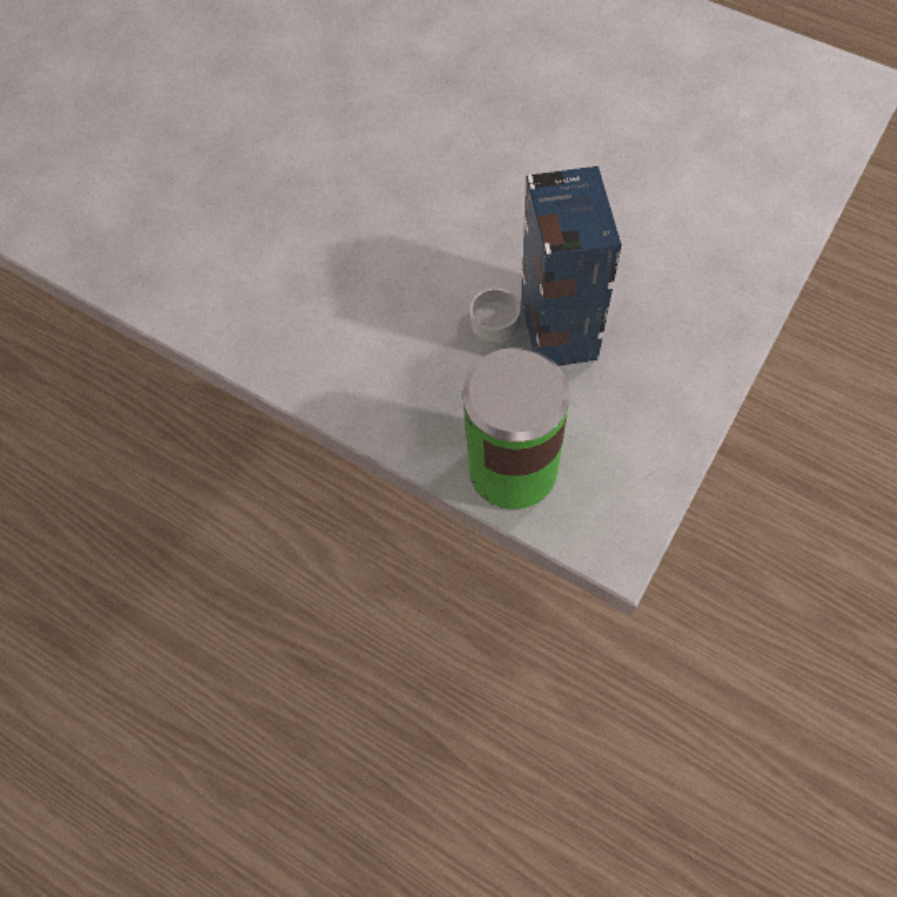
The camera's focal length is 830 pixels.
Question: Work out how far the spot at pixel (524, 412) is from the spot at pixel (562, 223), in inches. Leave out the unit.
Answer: 5.2

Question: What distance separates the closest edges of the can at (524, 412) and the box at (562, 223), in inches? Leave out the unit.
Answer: 2.2

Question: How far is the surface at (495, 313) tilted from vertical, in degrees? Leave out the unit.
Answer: 90

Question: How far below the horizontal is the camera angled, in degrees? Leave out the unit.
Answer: 64

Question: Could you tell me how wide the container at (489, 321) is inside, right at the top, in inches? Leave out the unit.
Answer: 1.4

